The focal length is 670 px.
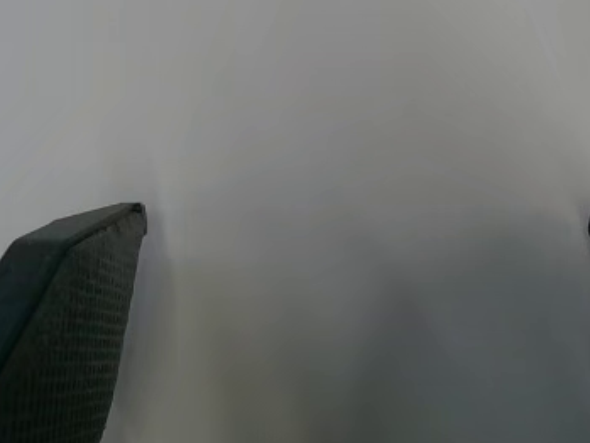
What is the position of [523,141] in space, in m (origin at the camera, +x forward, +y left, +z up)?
(0.111, -0.039, 0.014)

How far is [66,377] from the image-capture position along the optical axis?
73 millimetres

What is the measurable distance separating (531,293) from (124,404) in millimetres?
62

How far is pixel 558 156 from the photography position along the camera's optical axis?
10.9cm

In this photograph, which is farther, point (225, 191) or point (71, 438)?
point (225, 191)

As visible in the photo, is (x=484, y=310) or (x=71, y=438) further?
(x=484, y=310)

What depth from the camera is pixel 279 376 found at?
0.097m

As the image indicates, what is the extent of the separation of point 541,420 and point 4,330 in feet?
0.228

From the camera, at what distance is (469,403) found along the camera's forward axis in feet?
0.308

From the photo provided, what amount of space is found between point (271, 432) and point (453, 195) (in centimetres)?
4.6

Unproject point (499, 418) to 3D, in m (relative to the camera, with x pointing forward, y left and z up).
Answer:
(0.093, -0.028, -0.027)

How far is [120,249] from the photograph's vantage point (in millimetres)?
90

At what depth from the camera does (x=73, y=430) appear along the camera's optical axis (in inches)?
2.95

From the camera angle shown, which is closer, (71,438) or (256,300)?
(71,438)

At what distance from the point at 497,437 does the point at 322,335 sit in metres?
0.028

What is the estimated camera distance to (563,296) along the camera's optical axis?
0.100 meters

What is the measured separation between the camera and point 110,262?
86mm

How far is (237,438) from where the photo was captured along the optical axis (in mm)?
94

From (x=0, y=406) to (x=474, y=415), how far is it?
0.200 feet

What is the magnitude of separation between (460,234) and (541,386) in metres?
0.025

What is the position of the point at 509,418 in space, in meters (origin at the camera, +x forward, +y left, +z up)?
(0.093, -0.030, -0.027)
